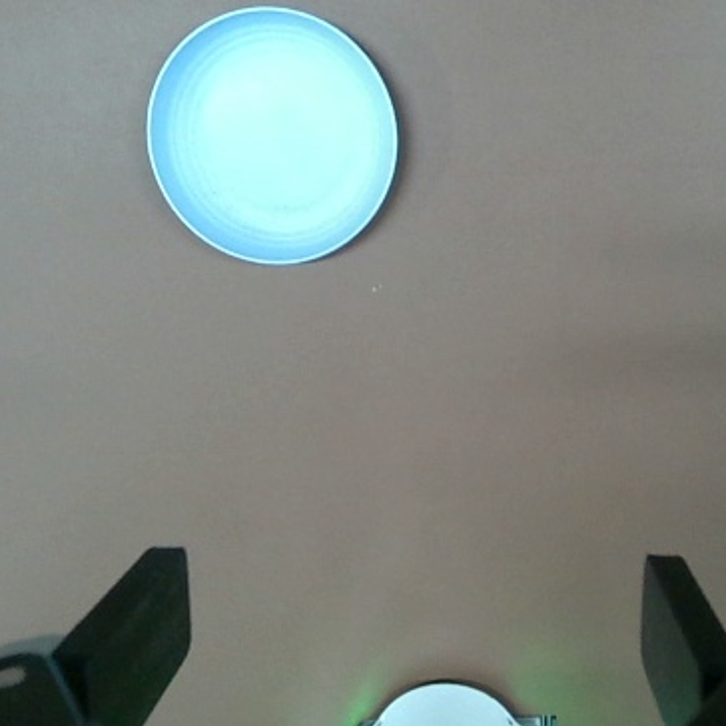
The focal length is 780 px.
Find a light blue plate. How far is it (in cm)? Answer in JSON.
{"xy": [270, 108], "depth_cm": 62.3}
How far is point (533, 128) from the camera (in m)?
0.629
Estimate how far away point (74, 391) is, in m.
0.689
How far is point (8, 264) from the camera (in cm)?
66.5
